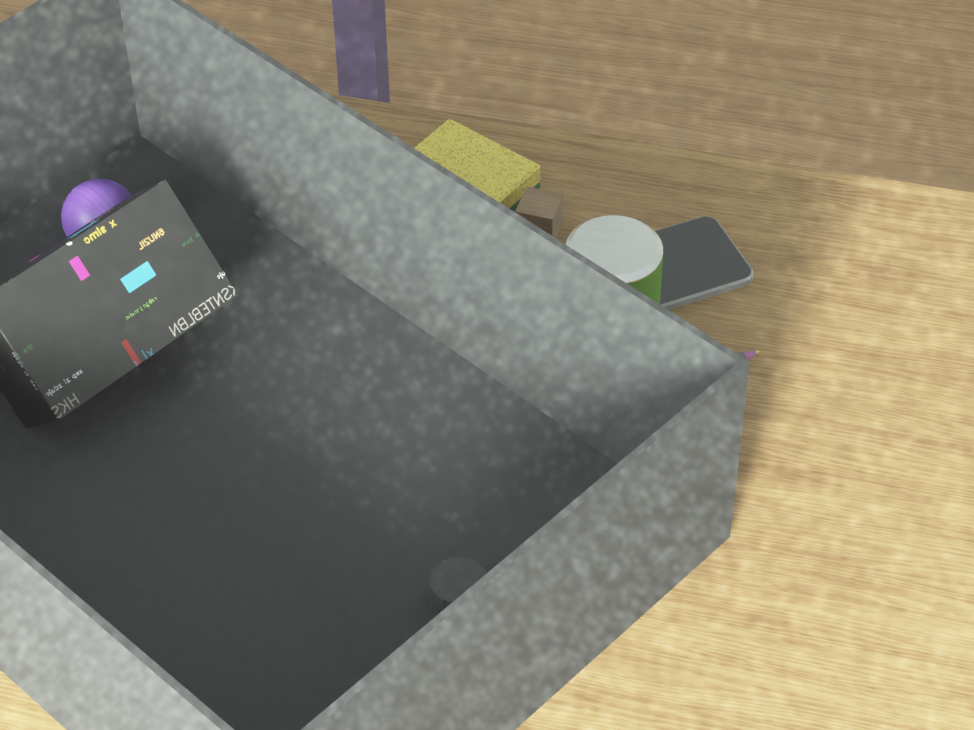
Please tell me the depth of the box seen at [104, 303] as seen from the camera.

1.53 m.

How far would I have to move to get from pixel [734, 336] to the box seen at [104, 303] in a straight line?

0.45 m.

Where along the depth axis is the cube seen at [542, 209], counting from the camera?

1.67 m.

Compare the depth of pixel [1, 11] and pixel [129, 659]; which is closer to the camera?

Pixel [129, 659].

How far away does pixel [214, 573] sit from the point where this was shot?

1.47 m.

Is pixel [147, 525] nearer the camera than pixel [658, 81], or is it the reverse?

Pixel [147, 525].

How far is pixel [734, 336] from me, looking through this camera?

1.62 m.

Checking: how far is pixel [481, 667] from my camera right now?

1.31 m.

